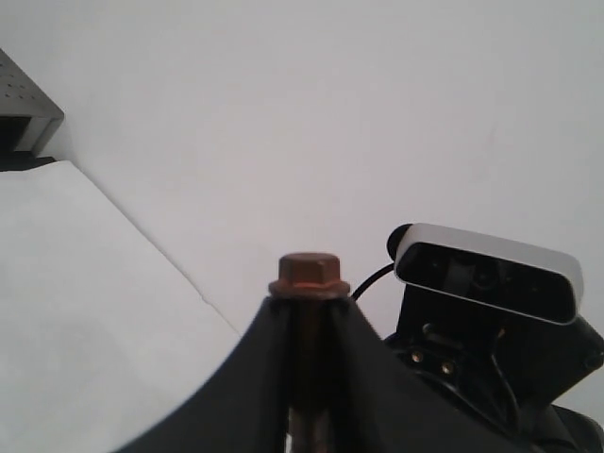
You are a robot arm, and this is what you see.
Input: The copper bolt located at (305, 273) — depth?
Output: 111 millimetres
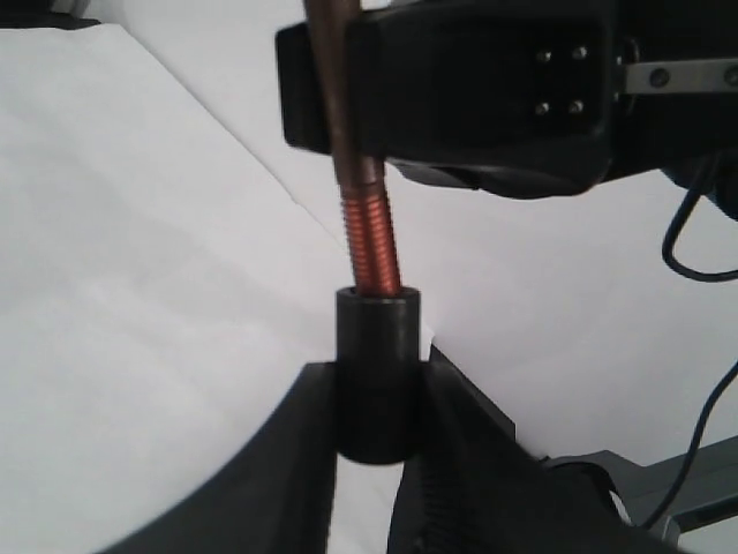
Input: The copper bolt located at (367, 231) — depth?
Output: 110 millimetres
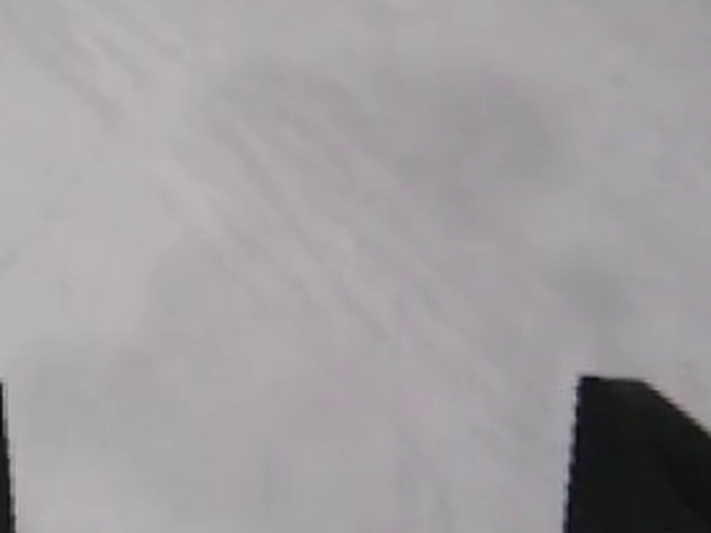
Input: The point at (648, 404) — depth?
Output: 112 millimetres
